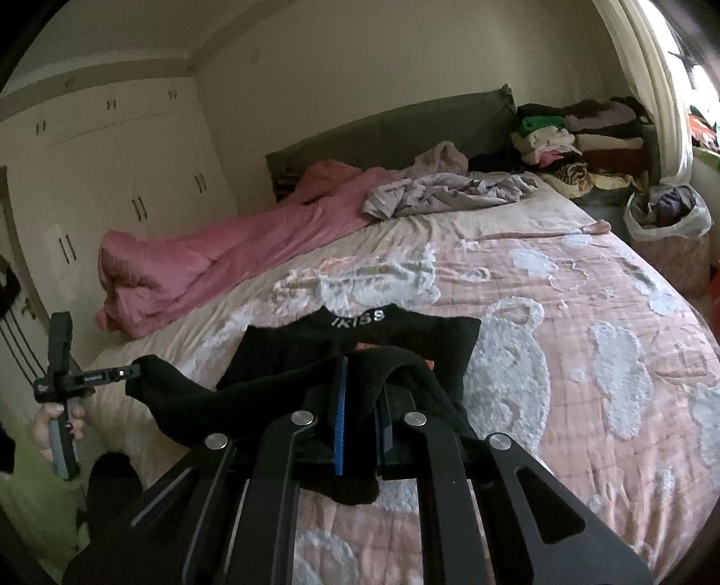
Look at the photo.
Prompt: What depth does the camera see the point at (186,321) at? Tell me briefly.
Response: From where the picture was taken, the point at (186,321) is about 80.0 centimeters away.

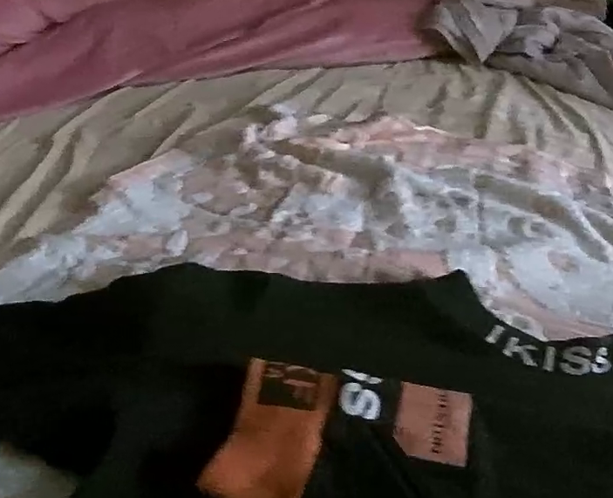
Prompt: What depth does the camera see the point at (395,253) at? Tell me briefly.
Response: From where the picture was taken, the point at (395,253) is about 38.1 centimeters away.

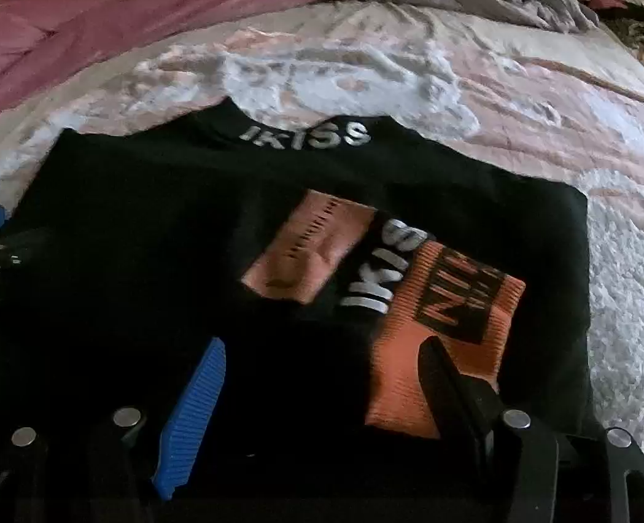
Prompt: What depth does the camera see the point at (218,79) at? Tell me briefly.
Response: From where the picture was taken, the point at (218,79) is about 38.0 centimeters away.

